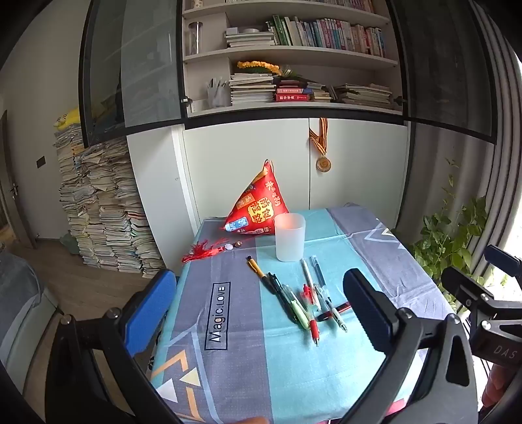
If the image were flipped left-to-right, on which side of the frosted plastic cup would the red tassel charm be, right or left?
(A) left
(B) right
(B) right
To bring the red tassel charm toward the frosted plastic cup, should the gripper drag it rightward in the image?
(A) yes
(B) no
(A) yes
